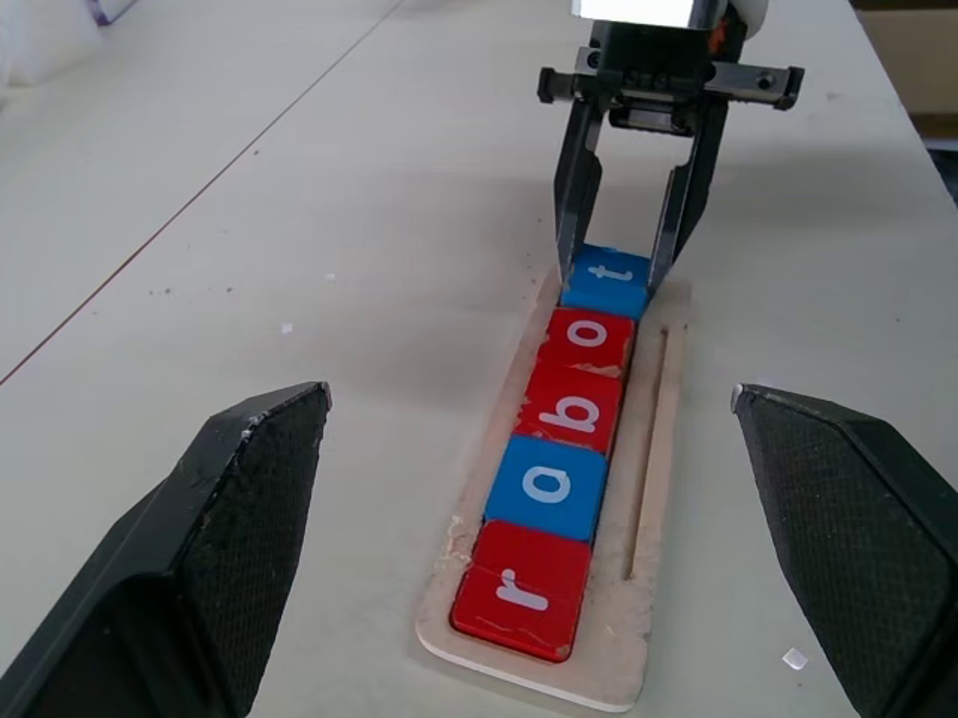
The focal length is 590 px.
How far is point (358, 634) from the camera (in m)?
0.16
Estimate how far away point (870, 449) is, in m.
0.07
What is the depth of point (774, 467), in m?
0.09
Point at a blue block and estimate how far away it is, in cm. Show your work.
Pixel: (550, 485)
Opposite edges: (497, 475), (601, 499)
Apparent size = √((601 − 497)² + (499 − 475)²) = 107 px
Real size ≈ 3.2 cm
Distance = focal length × real size / apparent size = 590 × 3.2 / 107 = 17.6 cm
